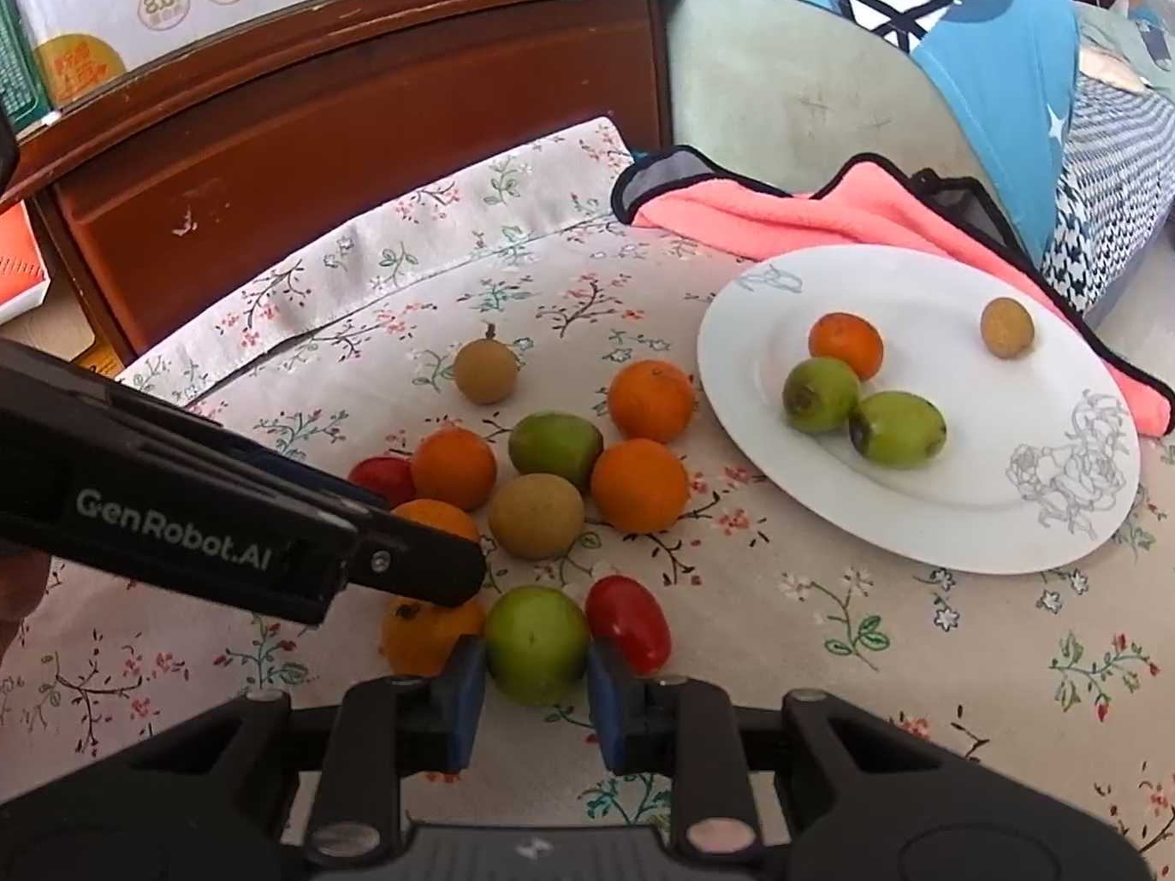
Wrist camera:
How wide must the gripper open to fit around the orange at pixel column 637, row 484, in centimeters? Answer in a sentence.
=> The estimated width of the orange at pixel column 637, row 484 is 3.1 centimeters.
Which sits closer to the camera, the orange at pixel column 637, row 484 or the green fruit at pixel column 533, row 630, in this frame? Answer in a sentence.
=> Depth-wise, of the orange at pixel column 637, row 484 and the green fruit at pixel column 533, row 630, the nearer is the green fruit.
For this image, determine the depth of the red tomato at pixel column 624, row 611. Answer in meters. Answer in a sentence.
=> The camera sees the red tomato at pixel column 624, row 611 at a depth of 0.172 meters.
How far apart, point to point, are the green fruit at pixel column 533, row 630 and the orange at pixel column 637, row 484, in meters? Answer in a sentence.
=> Taking depth into account, the green fruit at pixel column 533, row 630 and the orange at pixel column 637, row 484 are 0.073 meters apart.
